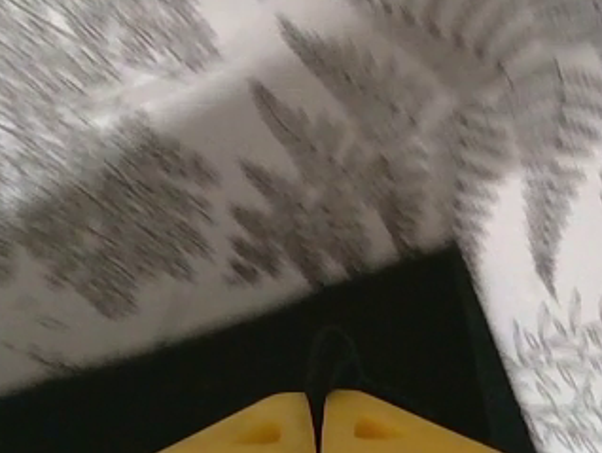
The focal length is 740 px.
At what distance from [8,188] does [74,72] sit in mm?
40

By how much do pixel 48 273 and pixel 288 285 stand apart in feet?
0.23

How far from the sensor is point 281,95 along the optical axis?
0.19m

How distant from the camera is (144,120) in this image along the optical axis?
0.20 m

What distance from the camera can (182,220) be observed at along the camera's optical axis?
202 mm

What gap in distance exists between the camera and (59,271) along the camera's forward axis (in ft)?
0.70

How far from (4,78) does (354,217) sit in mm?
108

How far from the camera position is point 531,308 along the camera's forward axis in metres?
0.18

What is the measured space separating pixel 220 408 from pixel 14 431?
66 mm

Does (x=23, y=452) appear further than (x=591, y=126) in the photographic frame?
Yes

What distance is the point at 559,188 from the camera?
17.7 centimetres

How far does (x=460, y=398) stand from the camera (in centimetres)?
18.8

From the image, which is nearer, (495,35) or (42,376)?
(495,35)

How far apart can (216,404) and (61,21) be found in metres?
0.11

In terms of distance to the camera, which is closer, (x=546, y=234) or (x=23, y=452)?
(x=546, y=234)

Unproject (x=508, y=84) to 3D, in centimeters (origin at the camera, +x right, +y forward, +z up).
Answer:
(5.0, 17.5, 3.4)

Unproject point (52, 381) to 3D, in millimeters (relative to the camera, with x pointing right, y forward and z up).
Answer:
(-72, 219, -44)

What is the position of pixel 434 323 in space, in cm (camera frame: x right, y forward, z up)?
(3.3, 18.8, -2.4)

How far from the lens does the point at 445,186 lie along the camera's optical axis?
183mm

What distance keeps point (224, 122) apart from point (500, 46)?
0.07 m

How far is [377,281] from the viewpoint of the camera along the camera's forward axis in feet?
0.62
